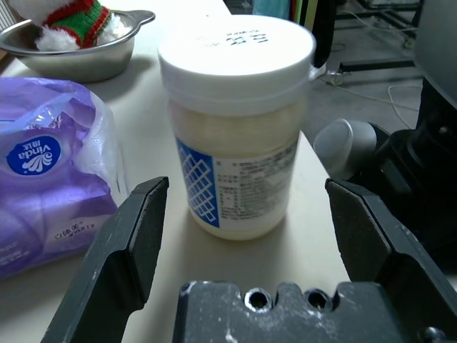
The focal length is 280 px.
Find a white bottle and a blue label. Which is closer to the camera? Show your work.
White bottle: pixel (235, 71), depth ~ 8.5 cm
Blue label: pixel (32, 157), depth ~ 12.3 cm
Compare the depths: 8.5 < 12.3
Answer: white bottle
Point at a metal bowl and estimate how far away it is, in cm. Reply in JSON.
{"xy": [97, 63], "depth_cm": 26.4}
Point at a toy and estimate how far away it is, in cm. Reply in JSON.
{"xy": [75, 24], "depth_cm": 26.3}
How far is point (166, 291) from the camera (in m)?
0.129
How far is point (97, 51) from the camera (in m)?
0.255
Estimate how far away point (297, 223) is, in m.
0.153
